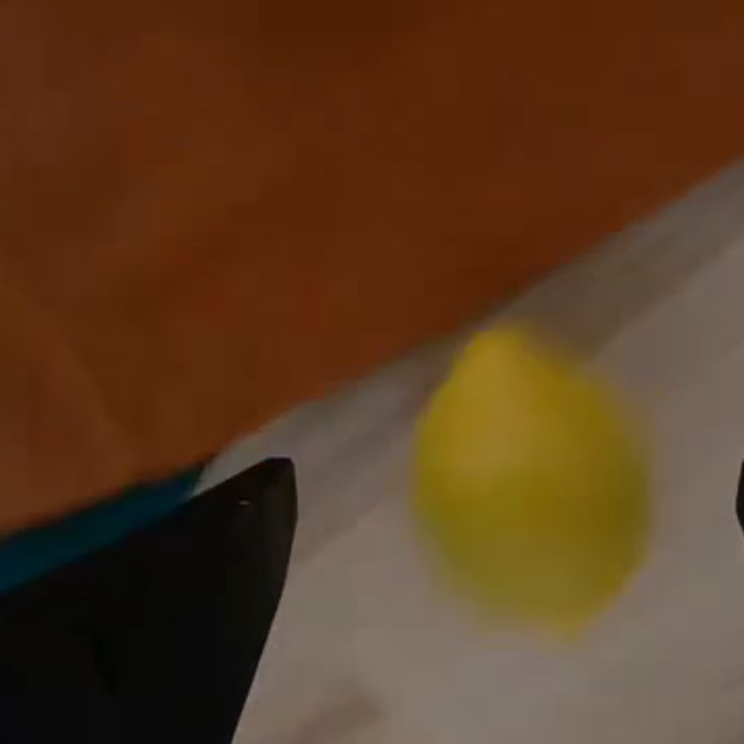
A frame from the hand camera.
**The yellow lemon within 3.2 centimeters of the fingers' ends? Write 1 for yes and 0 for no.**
1

